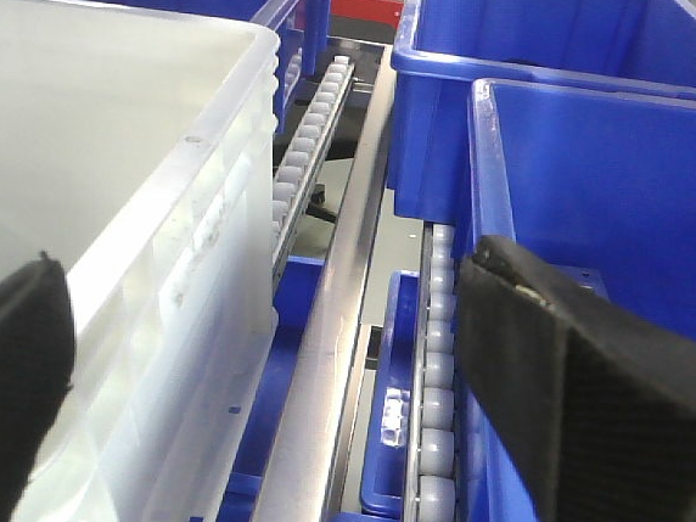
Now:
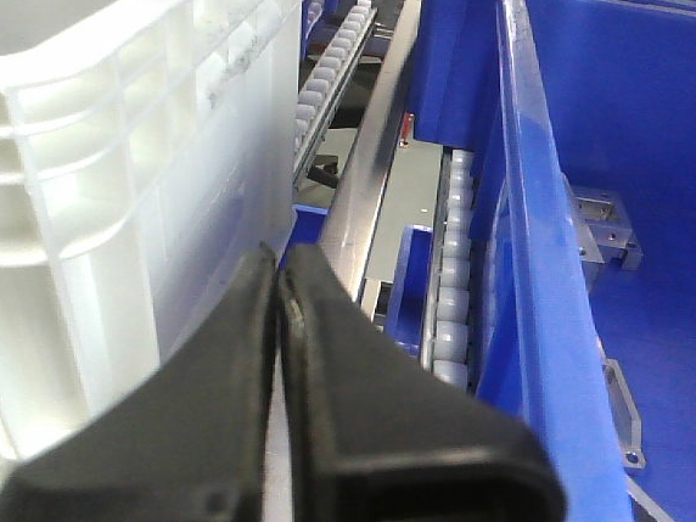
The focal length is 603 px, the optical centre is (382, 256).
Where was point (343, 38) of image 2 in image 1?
[322, 102]
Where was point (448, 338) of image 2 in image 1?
[434, 447]
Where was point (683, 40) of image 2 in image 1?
[654, 126]
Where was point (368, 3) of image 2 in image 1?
[345, 59]
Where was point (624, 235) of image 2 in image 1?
hidden
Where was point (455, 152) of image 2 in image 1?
[436, 227]
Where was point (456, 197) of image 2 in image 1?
[438, 279]
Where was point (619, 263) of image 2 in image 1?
hidden
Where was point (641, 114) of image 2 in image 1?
[617, 195]
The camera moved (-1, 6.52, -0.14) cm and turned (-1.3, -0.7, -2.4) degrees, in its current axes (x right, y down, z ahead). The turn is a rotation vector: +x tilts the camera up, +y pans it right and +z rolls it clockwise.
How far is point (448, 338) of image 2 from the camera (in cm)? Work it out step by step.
Same point in image 1: (434, 447)
Lens distortion: small
With the camera's turn undone = (434, 447) rotated by (1.3, 0.7, 2.4) degrees = (433, 434)
Disparity in y = 434 - 338 = 96 px
Pixels from centre = 434 - 256 = 178 px
Depth = (focal length * move down - pixels from centre * move ahead) / disparity = (603 * 6.52 - 178 * (-0.14)) / 96 = (3931.56 - (-24.92)) / 96 = 3956.48 / 96 = 41.2 cm
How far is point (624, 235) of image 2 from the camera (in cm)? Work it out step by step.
Same point in image 1: hidden, so can't triangulate
Depth by eye ~ 48.7 cm
